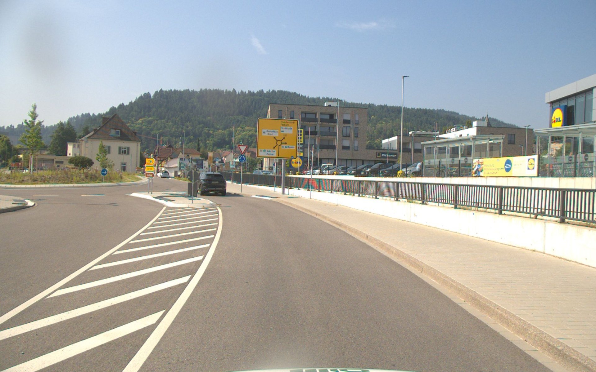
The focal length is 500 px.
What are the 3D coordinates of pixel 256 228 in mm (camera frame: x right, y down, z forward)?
(-1489, 1400, 16054)

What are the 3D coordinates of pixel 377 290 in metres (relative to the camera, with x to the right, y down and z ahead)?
(1.06, 1.47, 7.16)

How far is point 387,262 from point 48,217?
1466cm

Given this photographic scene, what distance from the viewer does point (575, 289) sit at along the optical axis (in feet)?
22.6

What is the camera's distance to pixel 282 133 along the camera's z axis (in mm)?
38364

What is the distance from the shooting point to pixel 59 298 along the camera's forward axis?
6.38m

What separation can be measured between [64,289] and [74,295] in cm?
49

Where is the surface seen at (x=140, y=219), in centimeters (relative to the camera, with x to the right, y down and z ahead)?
(-618, 130, 1906)

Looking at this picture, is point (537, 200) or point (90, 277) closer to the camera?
point (90, 277)

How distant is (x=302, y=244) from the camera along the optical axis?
40.2ft

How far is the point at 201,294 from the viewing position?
6703 mm

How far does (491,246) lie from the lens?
11447 millimetres

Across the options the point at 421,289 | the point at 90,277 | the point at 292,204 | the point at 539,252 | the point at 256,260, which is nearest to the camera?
the point at 421,289

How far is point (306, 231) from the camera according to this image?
15.2 meters

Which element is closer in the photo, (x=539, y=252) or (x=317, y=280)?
(x=317, y=280)

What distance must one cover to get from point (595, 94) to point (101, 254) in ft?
110

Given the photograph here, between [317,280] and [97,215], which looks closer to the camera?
[317,280]

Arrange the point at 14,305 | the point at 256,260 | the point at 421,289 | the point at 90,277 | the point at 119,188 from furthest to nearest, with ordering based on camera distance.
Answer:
the point at 119,188 > the point at 256,260 > the point at 90,277 > the point at 421,289 > the point at 14,305

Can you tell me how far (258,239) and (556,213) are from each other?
7.04 m

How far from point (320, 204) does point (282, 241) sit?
46.7 ft

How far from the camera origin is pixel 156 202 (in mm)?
29033

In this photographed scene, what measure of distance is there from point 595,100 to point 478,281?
3151cm

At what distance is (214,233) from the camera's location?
14.3 m
